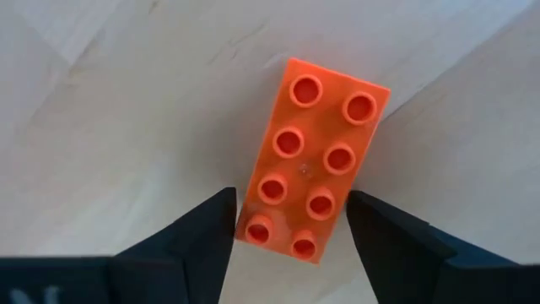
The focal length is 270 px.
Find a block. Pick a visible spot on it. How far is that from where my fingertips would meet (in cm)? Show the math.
Where the fingertips would meet: at (295, 196), depth ≈ 10.9 cm
Block: at (329, 106), depth ≈ 7.3 cm
Forward = object depth − fingertip depth = 7.3 − 10.9 = -3.6 cm
Right of the fingertips ≈ 0.6 cm
Down from the fingertips ≈ -3.0 cm
Total distance = √(forward² + right² + down²) = √((-3.6)² + 0.6² + (-3.0)²) = 4.7 cm
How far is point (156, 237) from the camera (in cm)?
6.4
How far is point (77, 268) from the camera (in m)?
0.033
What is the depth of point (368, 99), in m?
0.071
